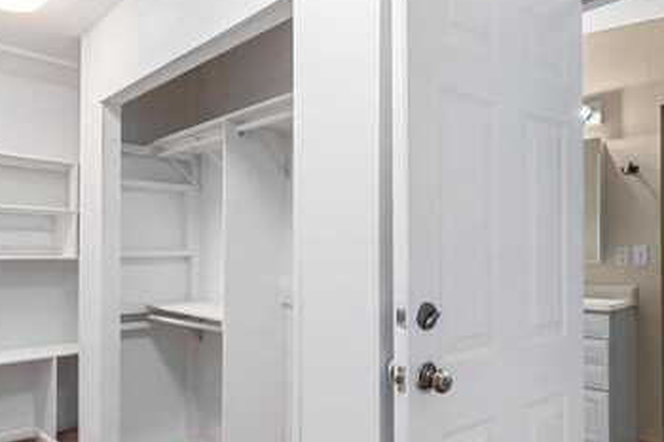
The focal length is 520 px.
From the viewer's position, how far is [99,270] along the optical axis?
8.66 feet

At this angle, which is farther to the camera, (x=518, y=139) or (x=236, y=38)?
(x=236, y=38)

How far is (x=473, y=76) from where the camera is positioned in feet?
4.35

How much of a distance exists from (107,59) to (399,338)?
7.29 feet

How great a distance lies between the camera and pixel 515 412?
4.52ft

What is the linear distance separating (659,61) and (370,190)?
278 centimetres

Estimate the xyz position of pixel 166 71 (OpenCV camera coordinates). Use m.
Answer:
(-0.71, -0.63, 2.26)

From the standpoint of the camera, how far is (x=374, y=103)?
1.33m

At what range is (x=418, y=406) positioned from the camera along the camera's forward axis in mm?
1137

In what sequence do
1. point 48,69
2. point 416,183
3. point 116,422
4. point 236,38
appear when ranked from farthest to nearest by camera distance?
1. point 48,69
2. point 116,422
3. point 236,38
4. point 416,183

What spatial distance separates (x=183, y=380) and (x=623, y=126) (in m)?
3.16

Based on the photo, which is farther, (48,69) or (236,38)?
(48,69)

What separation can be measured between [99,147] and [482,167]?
2103 mm

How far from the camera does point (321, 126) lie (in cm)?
147

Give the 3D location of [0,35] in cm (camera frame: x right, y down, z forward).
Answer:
(-180, -100, 289)

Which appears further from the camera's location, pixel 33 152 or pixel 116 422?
pixel 33 152

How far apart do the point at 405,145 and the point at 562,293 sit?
765 millimetres

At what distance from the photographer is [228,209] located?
245 cm

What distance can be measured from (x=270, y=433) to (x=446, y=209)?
68.5 inches

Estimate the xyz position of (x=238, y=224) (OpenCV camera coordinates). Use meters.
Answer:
(-0.44, 0.02, 2.47)

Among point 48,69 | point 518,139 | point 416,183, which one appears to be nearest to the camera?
point 416,183

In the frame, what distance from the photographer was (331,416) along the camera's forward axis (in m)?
1.39

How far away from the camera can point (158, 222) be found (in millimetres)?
3265
